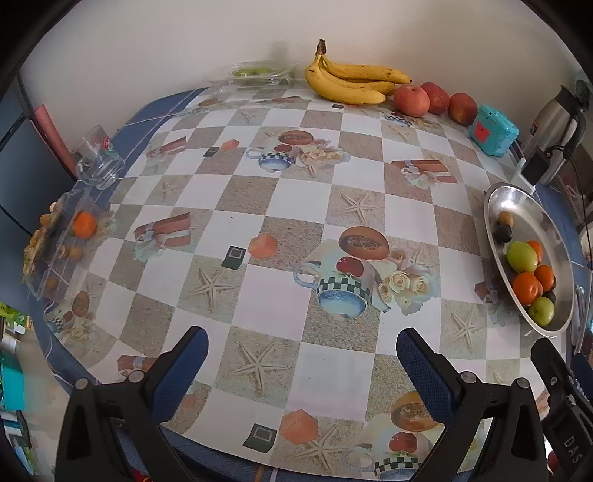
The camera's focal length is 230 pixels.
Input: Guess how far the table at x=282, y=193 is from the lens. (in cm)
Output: 26.3
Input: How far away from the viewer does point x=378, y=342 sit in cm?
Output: 18.6
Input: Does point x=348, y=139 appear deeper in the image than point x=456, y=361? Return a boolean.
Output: True
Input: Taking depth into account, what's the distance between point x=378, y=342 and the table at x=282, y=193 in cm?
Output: 19.4
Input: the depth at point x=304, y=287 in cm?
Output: 21.1
